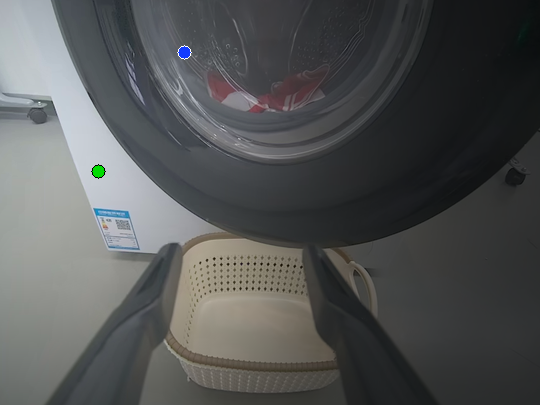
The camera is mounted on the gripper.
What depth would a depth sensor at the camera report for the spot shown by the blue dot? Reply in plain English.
Maybe 41.7 cm.

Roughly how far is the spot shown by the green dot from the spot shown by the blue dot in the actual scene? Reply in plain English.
approx 23.0 cm

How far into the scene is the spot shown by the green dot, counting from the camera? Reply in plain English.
Roughly 47.5 cm.

